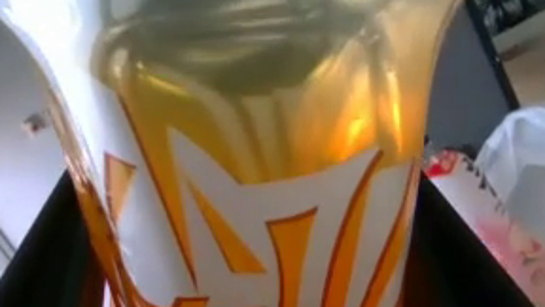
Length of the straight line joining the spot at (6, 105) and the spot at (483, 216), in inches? 141.4
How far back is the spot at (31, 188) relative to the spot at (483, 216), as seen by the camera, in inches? 120.6
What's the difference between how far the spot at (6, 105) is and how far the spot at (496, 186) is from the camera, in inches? 118.5
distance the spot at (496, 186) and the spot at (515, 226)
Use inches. 2.3
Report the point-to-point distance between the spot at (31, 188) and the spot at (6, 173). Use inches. 7.2
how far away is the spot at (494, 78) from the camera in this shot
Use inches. 30.2
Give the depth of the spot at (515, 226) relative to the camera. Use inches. 24.3
